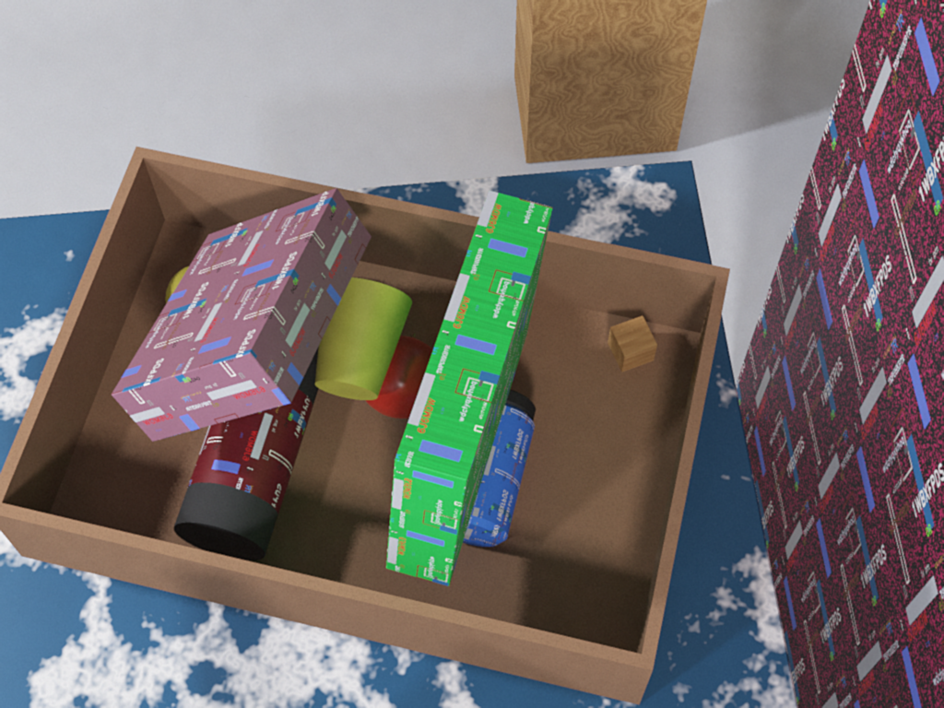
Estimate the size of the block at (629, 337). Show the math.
Real size: about 4.7 cm
Opposite edges: (624, 322), (640, 365)
Size in pixels = sqrt((640 - 624)^2 + (365 - 322)^2) = 46 px
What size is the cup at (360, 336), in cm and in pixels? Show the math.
Real size: about 11.3 cm
Opposite edges: (339, 395), (380, 283)
Size in pixels = sqrt((380 - 339)^2 + (395 - 283)^2) = 119 px
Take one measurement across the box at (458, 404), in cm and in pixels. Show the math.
Real size: about 34.1 cm
Opposite edges: (406, 574), (522, 199)
Size in pixels = sqrt((522 - 406)^2 + (574 - 199)^2) = 393 px
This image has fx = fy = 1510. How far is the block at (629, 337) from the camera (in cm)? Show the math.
Distance = focal length * real size / size in pixels = 1510 * 4.7 / 46 = 154.3 cm
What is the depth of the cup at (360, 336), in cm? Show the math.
Distance = focal length * real size / size in pixels = 1510 * 11.3 / 119 = 143.4 cm
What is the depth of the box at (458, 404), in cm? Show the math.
Distance = focal length * real size / size in pixels = 1510 * 34.1 / 393 = 131.0 cm
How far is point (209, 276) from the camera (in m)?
1.40
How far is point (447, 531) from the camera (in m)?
1.24
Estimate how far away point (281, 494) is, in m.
1.41
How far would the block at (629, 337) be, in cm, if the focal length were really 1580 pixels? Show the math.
Distance = focal length * real size / size in pixels = 1580 * 4.7 / 46 = 161.4 cm
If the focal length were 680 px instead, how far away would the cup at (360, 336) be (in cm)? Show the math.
Distance = focal length * real size / size in pixels = 680 * 11.3 / 119 = 64.6 cm
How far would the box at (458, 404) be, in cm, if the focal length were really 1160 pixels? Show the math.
Distance = focal length * real size / size in pixels = 1160 * 34.1 / 393 = 100.7 cm
